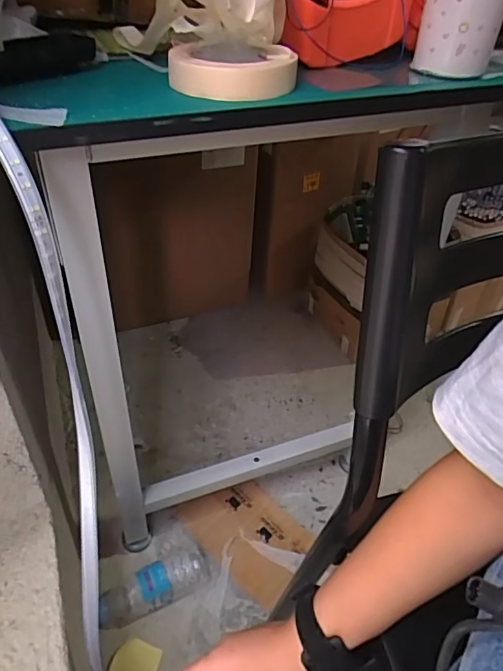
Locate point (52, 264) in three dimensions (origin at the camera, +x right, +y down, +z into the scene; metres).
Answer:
(-0.147, -0.053, 0.357)

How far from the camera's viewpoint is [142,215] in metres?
1.063

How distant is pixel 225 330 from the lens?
130.1 cm

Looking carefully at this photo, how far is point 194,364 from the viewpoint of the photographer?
1.210 m

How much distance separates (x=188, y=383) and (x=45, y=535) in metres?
0.615

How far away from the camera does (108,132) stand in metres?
0.355

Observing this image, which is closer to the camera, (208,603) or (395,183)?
(395,183)

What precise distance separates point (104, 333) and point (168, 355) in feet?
2.198

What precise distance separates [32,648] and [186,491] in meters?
0.356

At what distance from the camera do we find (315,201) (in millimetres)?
1255

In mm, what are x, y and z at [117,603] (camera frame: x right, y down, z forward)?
(-205, 406, 779)

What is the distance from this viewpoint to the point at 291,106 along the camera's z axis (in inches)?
15.95

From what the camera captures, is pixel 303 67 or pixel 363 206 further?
pixel 363 206

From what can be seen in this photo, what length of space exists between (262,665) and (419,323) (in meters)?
0.290

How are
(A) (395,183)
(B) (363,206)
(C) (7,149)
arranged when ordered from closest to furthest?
1. (A) (395,183)
2. (C) (7,149)
3. (B) (363,206)

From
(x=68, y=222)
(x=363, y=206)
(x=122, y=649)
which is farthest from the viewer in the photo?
(x=363, y=206)

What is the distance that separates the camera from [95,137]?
0.354 metres

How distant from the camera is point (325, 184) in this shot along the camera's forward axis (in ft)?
3.989

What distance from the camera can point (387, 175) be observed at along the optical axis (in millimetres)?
261

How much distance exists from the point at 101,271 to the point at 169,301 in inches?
31.22

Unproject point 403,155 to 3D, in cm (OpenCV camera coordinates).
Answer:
(7.8, -9.3, 25.3)

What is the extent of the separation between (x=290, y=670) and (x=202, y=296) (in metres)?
1.016
